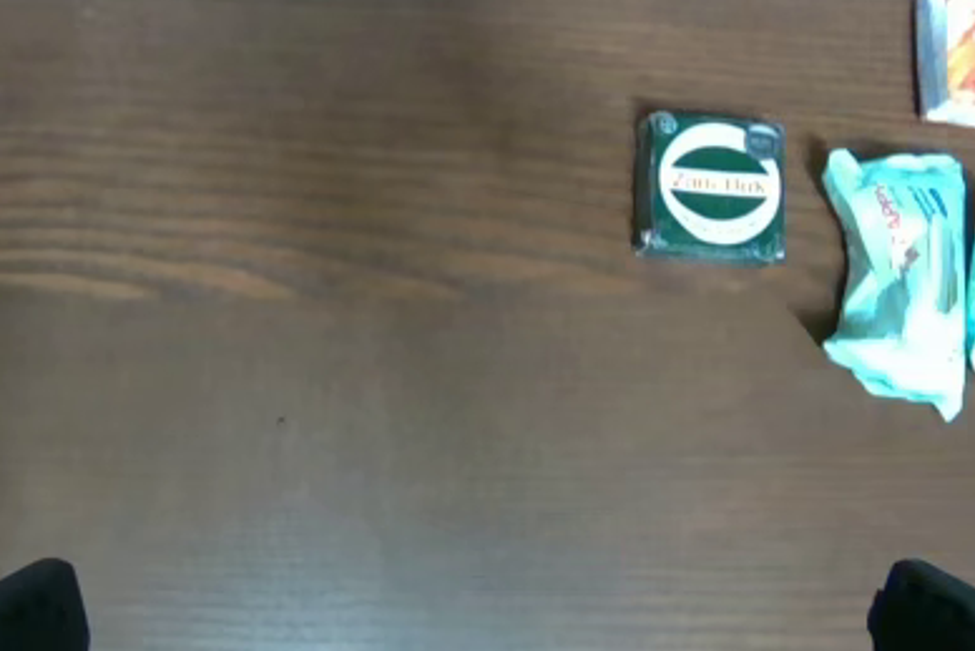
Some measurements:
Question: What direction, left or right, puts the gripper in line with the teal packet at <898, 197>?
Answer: right

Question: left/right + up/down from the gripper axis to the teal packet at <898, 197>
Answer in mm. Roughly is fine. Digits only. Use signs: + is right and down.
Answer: (194, 39)

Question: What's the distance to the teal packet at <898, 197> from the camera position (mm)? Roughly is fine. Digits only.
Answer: 369

